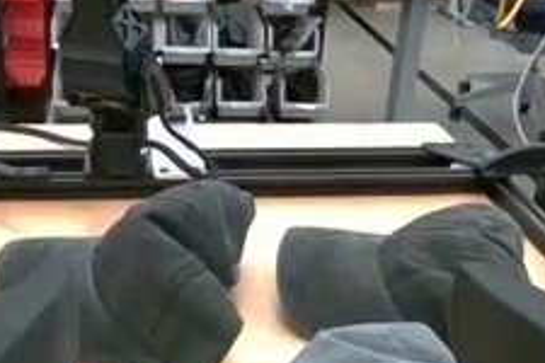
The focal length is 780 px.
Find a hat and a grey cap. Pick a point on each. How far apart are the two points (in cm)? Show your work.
Hat: pixel (354, 277), depth ≈ 56.1 cm
Grey cap: pixel (148, 277), depth ≈ 51.3 cm
Gap in the image plane ≈ 14.6 cm
Depth gap = 56.1 − 51.3 = 4.8 cm
Straight-line distance = √(gap in the image plane² + depth gap²) = √(14.6² + 4.8²) = 15.4 cm
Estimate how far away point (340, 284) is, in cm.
56.0
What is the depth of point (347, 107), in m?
3.094
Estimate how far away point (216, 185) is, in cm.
60.3
